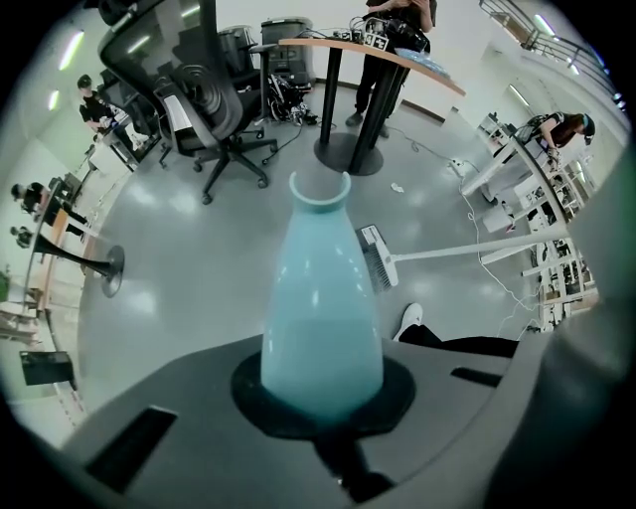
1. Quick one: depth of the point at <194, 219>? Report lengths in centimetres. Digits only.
83
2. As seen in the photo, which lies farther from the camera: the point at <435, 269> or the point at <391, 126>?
point at <391, 126>
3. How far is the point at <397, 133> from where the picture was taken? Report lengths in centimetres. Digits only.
135
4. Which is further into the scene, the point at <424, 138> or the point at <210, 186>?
point at <424, 138>
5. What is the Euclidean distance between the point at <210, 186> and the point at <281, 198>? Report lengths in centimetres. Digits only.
49
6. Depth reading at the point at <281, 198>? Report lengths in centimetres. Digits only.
91
